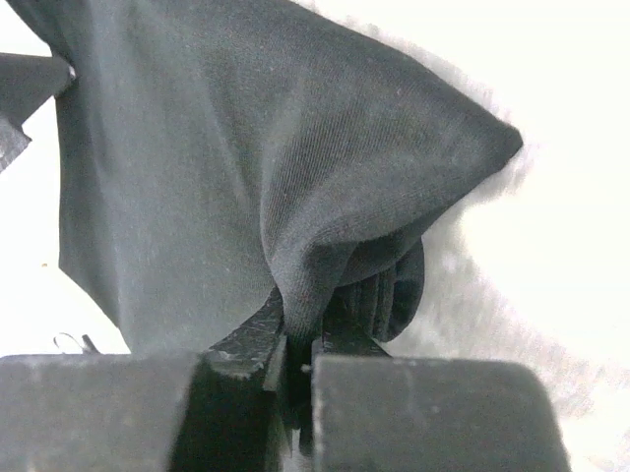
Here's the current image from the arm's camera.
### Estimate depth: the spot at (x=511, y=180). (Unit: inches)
Somewhere near 3.5 in.

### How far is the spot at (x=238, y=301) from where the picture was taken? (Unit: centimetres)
Roughly 15.9 cm.

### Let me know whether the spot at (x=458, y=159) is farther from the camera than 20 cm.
No.

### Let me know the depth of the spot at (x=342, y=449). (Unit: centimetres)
The spot at (x=342, y=449) sits about 2.9 cm away.

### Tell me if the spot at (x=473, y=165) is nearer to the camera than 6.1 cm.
No.

